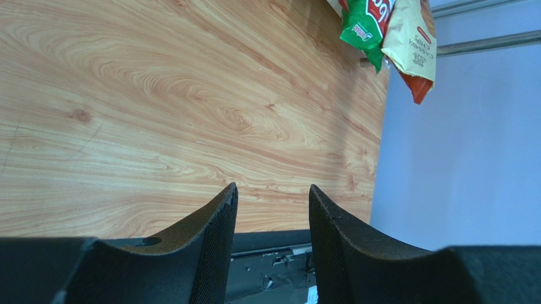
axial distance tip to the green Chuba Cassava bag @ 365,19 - 35.3 centimeters.
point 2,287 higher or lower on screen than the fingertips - Lower.
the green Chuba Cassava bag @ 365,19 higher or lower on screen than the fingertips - Higher.
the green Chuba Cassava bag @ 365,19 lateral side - Right.
